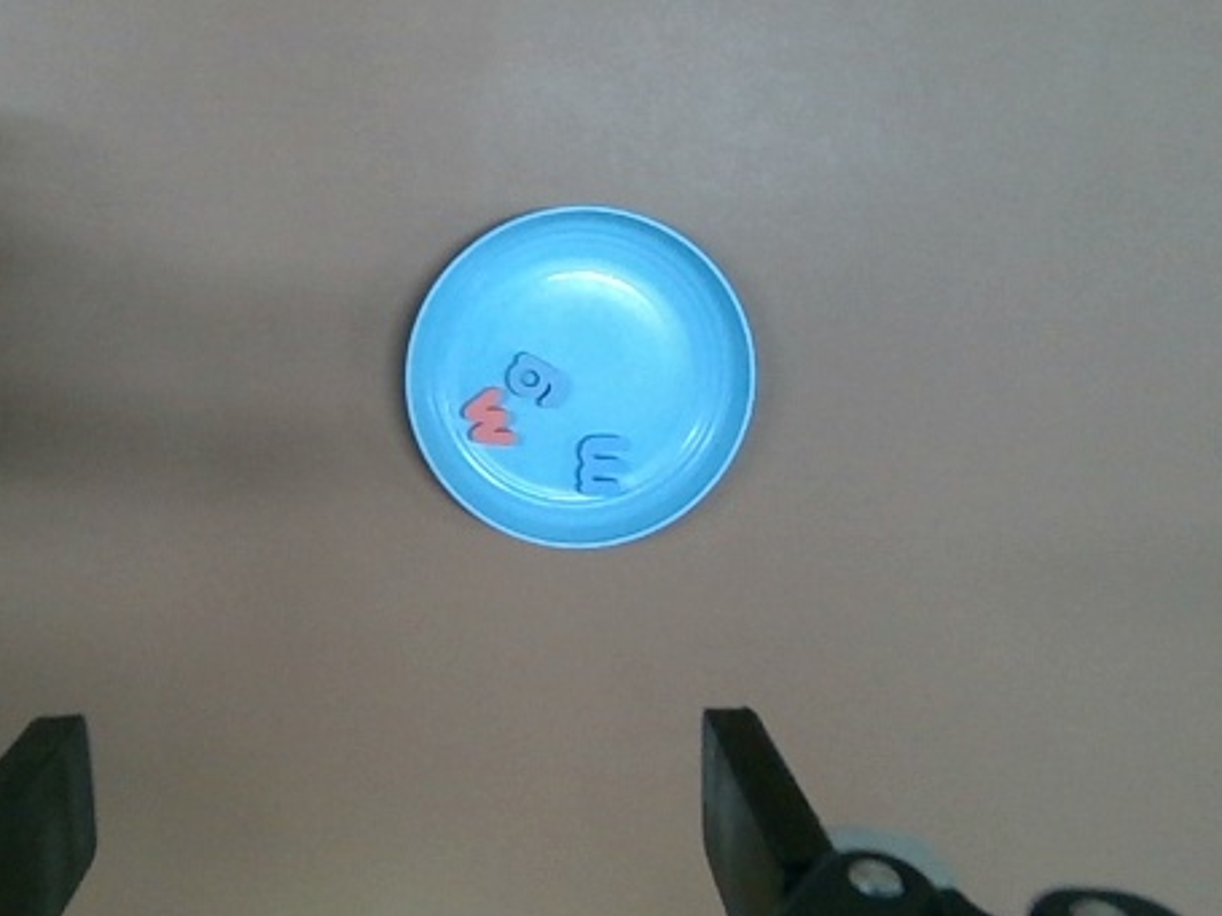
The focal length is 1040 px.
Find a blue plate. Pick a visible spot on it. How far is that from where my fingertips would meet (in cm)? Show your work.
Where the fingertips would meet: pixel (398, 726), depth ≈ 16.4 cm
Blue plate: pixel (584, 345), depth ≈ 60.4 cm
Forward = object depth - fingertip depth = 60.4 - 16.4 = 44.0 cm
Right of the fingertips ≈ 7.9 cm
Down from the fingertips ≈ -6.2 cm
Distance = √(forward² + right² + down²) = √(44.0² + 7.9² + (-6.2)²) = 45.1 cm
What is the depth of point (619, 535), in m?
0.60
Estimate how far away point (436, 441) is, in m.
0.60
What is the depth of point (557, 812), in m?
0.66
